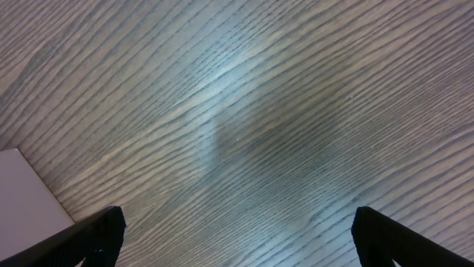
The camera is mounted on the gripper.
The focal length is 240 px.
(1) What is the distance that the fingertips are from the container at (21, 200)?
1. 35 cm
2. 51 cm
3. 24 cm
4. 16 cm
Solution: 3
